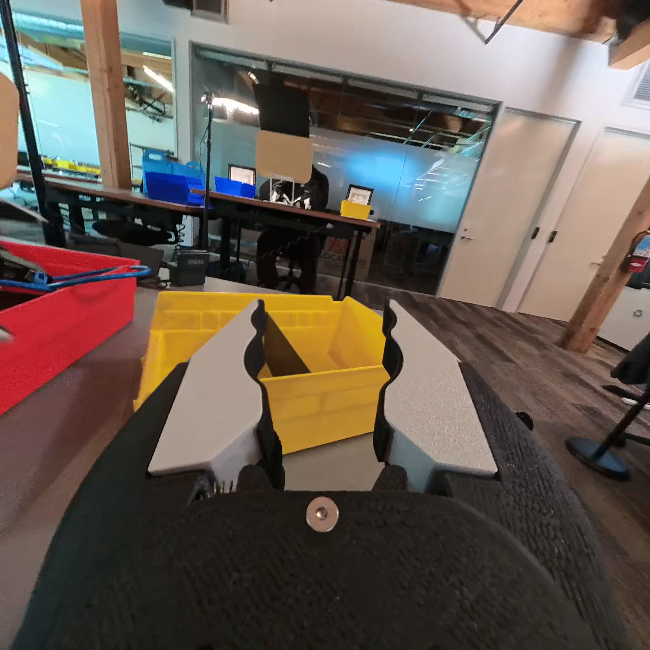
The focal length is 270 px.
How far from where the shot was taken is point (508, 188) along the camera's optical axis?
11.651 feet

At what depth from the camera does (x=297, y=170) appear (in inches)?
64.65

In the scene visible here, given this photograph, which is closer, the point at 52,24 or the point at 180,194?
the point at 180,194

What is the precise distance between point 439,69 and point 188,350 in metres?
4.30

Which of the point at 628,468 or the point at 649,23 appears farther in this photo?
the point at 649,23

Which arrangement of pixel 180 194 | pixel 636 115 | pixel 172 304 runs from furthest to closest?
pixel 636 115
pixel 180 194
pixel 172 304

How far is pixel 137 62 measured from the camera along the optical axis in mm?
3489

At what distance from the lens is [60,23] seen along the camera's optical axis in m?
3.29

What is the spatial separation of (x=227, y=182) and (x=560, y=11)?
12.814 ft

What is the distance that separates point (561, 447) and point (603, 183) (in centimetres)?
390.8

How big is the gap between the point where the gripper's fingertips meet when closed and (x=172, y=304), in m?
0.28

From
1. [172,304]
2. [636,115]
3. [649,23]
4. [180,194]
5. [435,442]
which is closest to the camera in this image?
[435,442]

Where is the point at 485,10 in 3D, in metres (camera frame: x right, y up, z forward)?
(1.676, 3.286, 2.851)

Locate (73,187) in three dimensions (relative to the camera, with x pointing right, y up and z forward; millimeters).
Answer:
(-1598, 873, 1734)

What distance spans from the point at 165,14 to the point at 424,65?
298.0cm

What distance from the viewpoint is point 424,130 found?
3455 millimetres

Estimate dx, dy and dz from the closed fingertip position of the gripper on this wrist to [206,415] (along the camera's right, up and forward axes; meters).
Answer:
(-0.032, -0.038, -0.080)

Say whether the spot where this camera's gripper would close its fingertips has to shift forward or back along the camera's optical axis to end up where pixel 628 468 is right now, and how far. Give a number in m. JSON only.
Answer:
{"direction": "forward", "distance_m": 1.171}

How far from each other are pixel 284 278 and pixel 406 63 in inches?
113.29

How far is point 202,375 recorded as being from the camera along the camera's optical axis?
8.7 centimetres

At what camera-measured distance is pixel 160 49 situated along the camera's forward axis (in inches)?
130.09

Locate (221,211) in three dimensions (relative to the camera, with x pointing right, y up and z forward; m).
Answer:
(-0.672, 0.733, 1.766)

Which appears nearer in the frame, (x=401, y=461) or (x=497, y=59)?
(x=401, y=461)

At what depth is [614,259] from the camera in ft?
8.39

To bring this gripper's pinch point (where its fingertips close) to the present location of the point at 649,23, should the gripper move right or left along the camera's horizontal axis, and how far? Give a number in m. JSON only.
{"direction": "right", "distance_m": 3.119}

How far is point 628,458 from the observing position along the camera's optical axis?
1.41 meters

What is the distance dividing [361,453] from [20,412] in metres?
0.34
